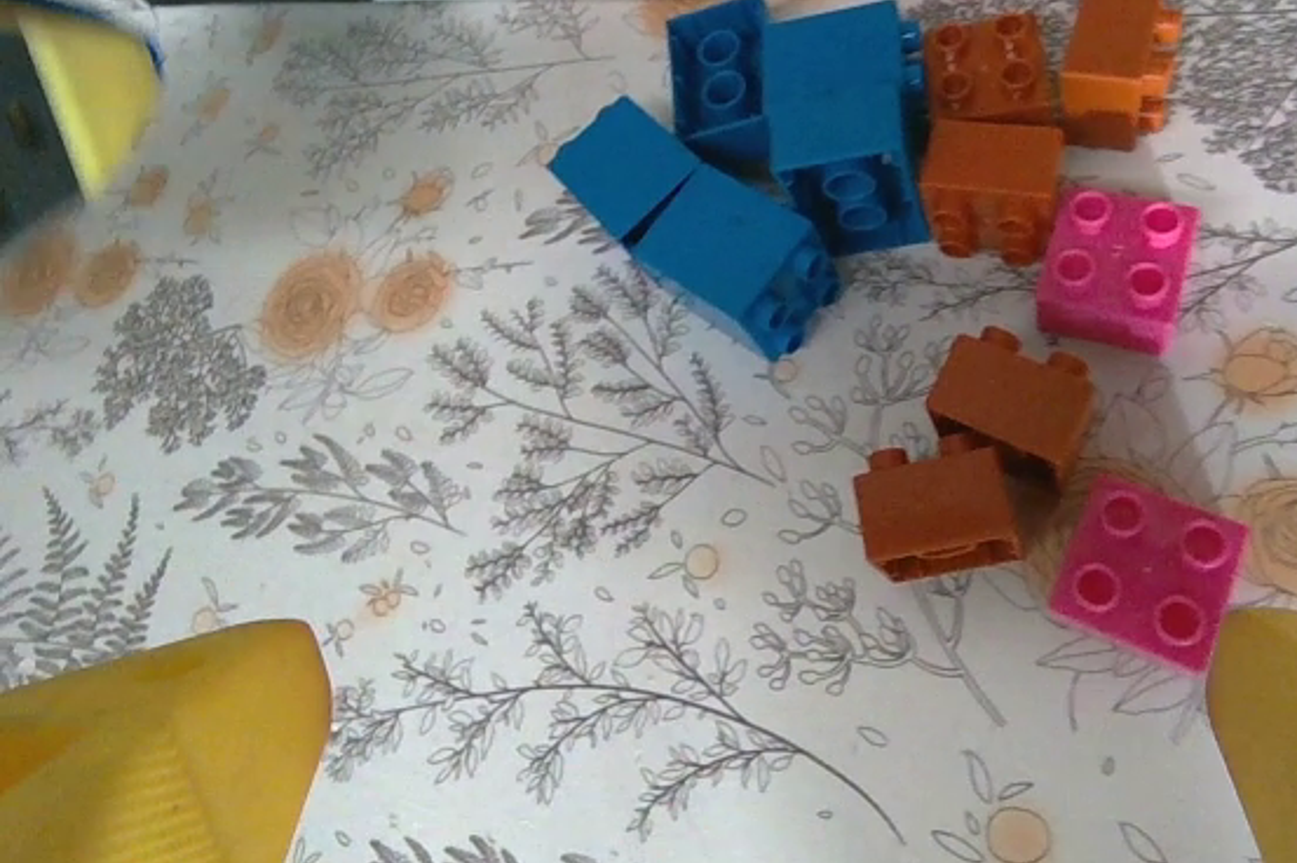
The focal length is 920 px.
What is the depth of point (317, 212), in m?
0.331
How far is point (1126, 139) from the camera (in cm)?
24.0
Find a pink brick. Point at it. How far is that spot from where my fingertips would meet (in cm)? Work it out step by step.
Where the fingertips would meet: pixel (769, 662), depth ~ 9.3 cm
Pink brick: pixel (1150, 566), depth ~ 18.5 cm
Ahead = object depth - fingertip depth = 18.5 - 9.3 = 9.2 cm
Right of the fingertips ~ 7.9 cm
Down from the fingertips ~ 1.6 cm
Distance = sqrt(ahead**2 + right**2 + down**2) = sqrt(9.2**2 + 7.9**2 + 1.6**2) = 12.2 cm
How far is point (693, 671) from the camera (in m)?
0.224
